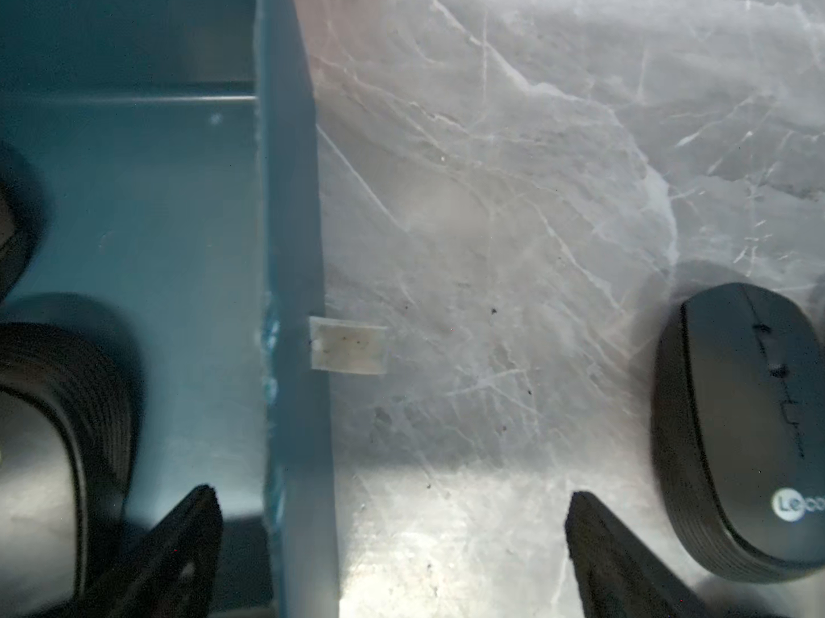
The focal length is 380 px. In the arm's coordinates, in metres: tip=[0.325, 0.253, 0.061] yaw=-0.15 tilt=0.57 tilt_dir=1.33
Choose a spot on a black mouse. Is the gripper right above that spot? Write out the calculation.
Black mouse: at (754, 466)
Where the gripper would land: (406, 456)
Gap right in the image ≈ 0.112 m
Gap up in the image ≈ 0.003 m
Image right, in the arm's axes = (cos(yaw), sin(yaw)) = (cos(-0.15), sin(-0.15)) = (0.989, -0.149)
Image up, in the arm's axes = (-sin(yaw), cos(yaw)) = (0.149, 0.989)
Move = gap right × image right + gap up × image up = 0.112 × (0.989, -0.149) + 0.003 × (0.149, 0.989) = (0.111, -0.014) m
New position = tip + move = (0.325, 0.253) + (0.111, -0.014) = (0.436, 0.239) m
Length of the move = √(0.111² + (-0.014)²) = 0.112 m
Lined up (within 0.02 m)? 0.112 ≥ 0.02, so no
